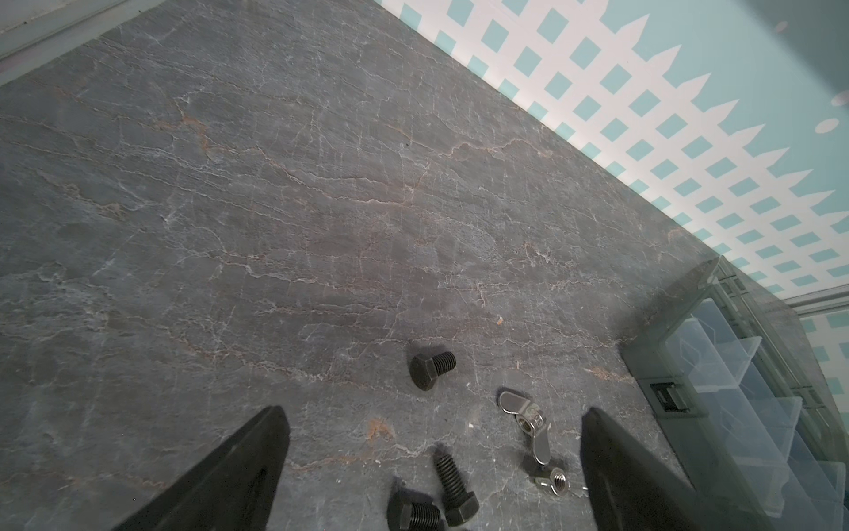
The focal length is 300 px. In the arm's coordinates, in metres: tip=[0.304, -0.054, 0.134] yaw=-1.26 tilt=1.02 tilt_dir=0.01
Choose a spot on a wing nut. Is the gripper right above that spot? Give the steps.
Wing nut: pixel (523, 414)
Going straight down, the gripper lands at: (344, 427)
Gap right in the image ≈ 0.139 m
Gap up in the image ≈ 0.007 m
Image right, in the arm's axes = (cos(yaw), sin(yaw)) = (cos(-1.26), sin(-1.26)) = (0.306, -0.952)
Image up, in the arm's axes = (-sin(yaw), cos(yaw)) = (0.952, 0.306)
Move = gap right × image right + gap up × image up = 0.139 × (0.306, -0.952) + 0.007 × (0.952, 0.306) = (0.049, -0.130) m
New position = tip + move = (0.304, -0.054) + (0.049, -0.130) = (0.353, -0.184) m
Distance to move = √(0.049² + (-0.130)²) = 0.139 m
Lined up (within 0.02 m)? 0.139 ≥ 0.02, so no
